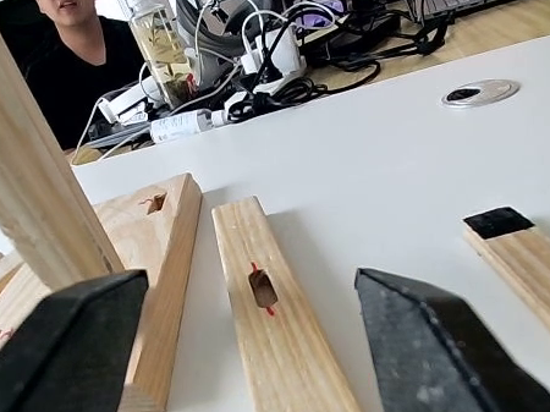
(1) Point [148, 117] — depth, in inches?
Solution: about 27.7 inches
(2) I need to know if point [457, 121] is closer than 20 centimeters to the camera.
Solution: no
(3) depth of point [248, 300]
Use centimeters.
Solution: about 17.5 centimeters
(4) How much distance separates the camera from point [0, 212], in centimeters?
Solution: about 11.9 centimeters
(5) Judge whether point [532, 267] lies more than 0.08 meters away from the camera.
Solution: yes
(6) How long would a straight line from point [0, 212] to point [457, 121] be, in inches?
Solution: about 12.8 inches
